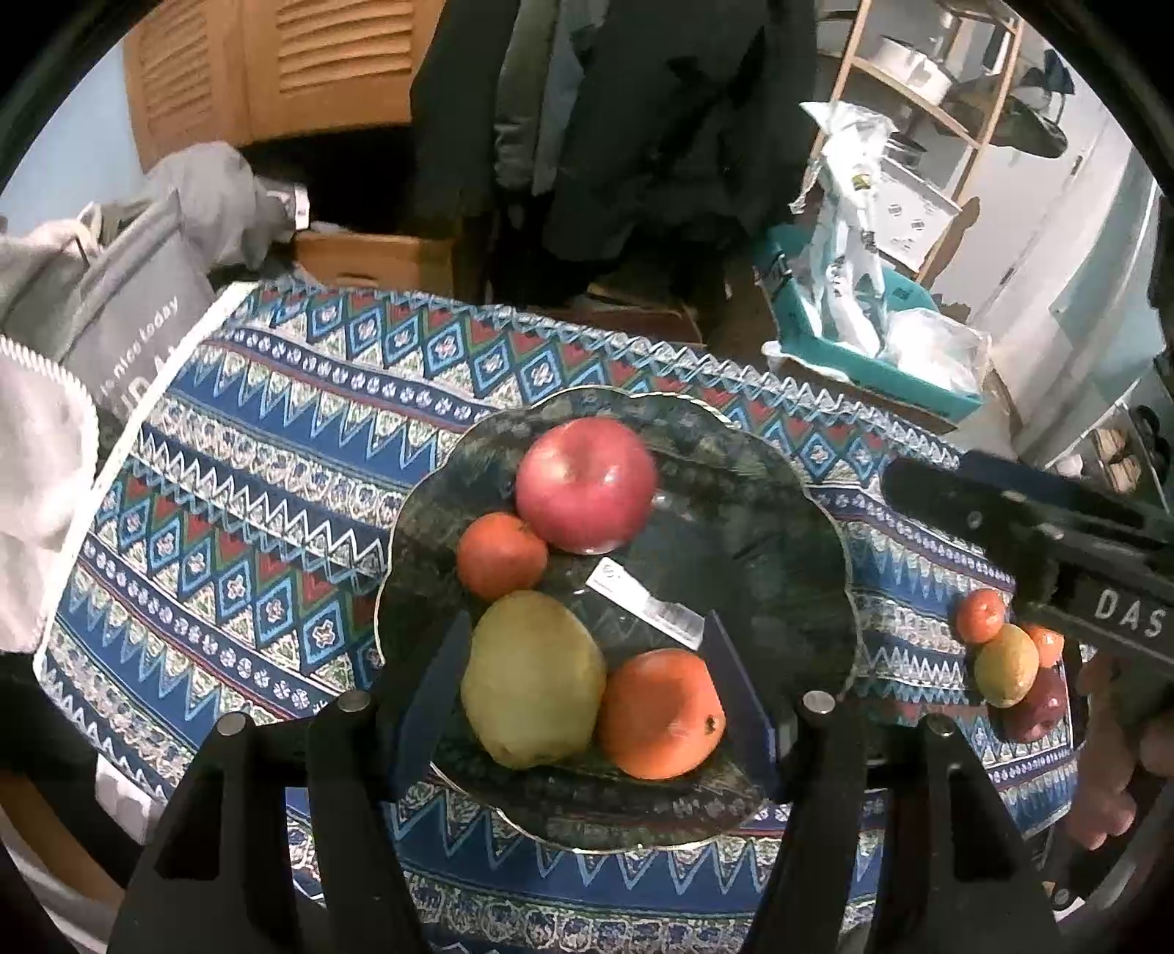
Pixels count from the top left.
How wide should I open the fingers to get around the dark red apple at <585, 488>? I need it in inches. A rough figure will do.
Approximately 3 in.

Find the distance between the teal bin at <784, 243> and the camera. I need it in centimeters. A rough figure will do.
It's about 51 cm away.

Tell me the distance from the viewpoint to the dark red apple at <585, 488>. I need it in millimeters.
216 mm or so.

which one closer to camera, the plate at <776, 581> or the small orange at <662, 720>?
The small orange is nearer.

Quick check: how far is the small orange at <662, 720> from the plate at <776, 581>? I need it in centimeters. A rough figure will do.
Roughly 12 cm.

